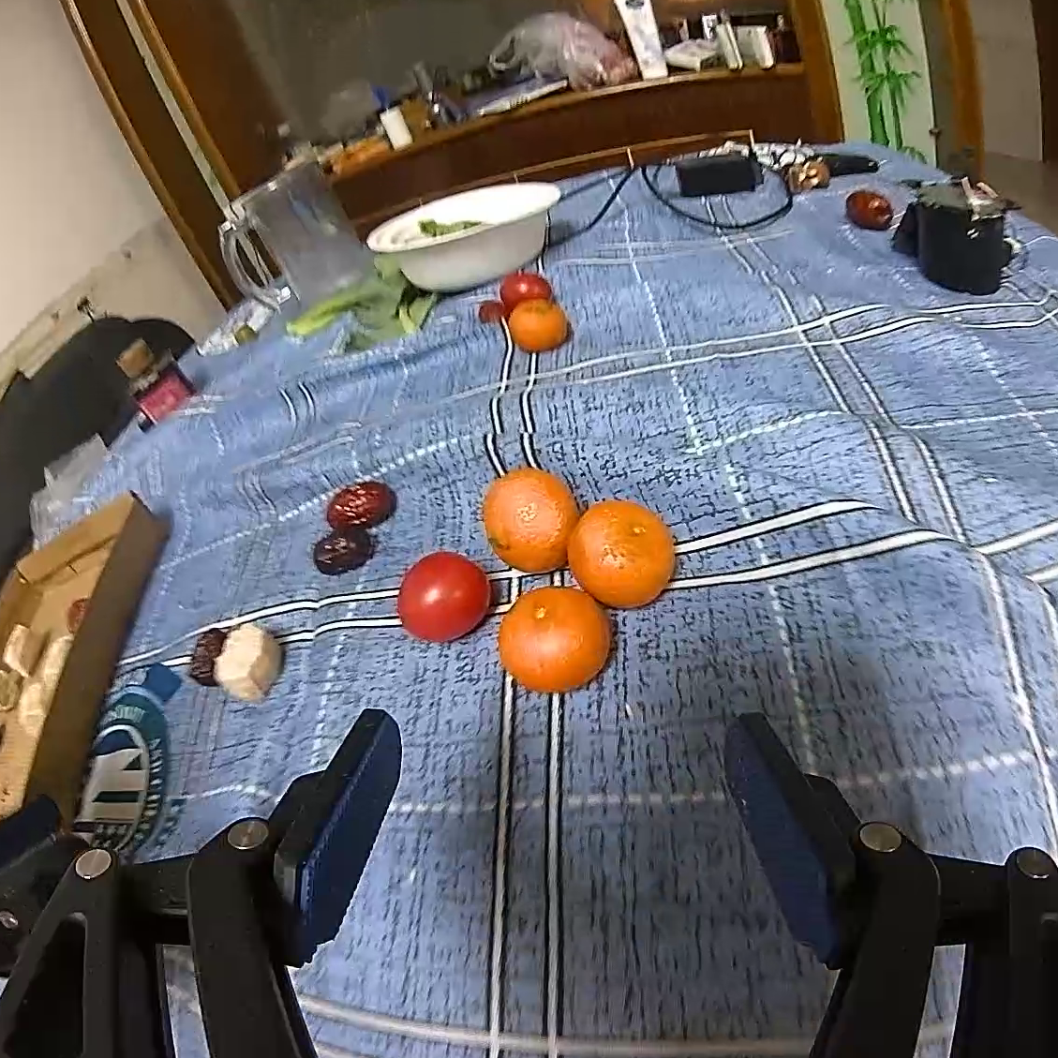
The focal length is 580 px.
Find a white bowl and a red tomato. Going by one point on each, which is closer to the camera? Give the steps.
White bowl: pixel (466, 233), depth ≈ 33.6 cm
Red tomato: pixel (442, 595), depth ≈ 18.6 cm
Depths: 18.6 < 33.6
Closer: red tomato
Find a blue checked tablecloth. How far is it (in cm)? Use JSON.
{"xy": [850, 576], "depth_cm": 16.5}
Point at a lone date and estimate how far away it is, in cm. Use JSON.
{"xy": [870, 209], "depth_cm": 30.4}
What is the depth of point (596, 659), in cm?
16.5
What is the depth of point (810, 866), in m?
0.07
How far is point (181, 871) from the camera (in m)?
0.06
